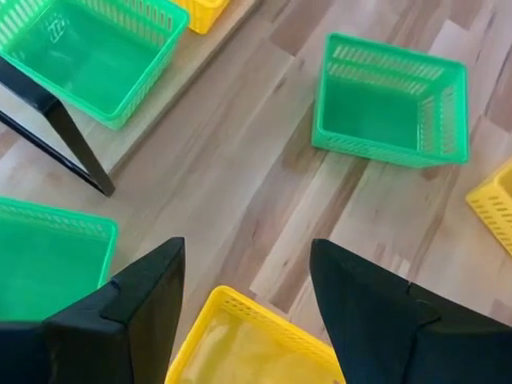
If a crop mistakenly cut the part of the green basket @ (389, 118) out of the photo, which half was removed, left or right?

right

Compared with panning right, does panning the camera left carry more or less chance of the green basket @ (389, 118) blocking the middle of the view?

less

